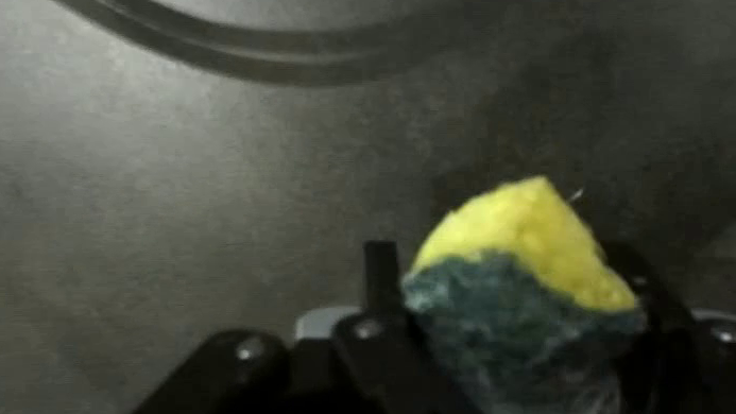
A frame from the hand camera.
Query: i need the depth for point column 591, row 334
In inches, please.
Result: Roughly 5.3in.
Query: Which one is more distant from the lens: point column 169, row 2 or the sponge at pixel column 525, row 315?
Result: Point column 169, row 2.
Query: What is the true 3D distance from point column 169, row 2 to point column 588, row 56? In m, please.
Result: Roughly 0.094m.
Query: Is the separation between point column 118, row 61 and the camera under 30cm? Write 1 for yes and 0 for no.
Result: 1
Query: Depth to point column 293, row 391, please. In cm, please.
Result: Roughly 11.7cm.
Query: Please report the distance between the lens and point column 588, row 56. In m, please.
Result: Roughly 0.167m.
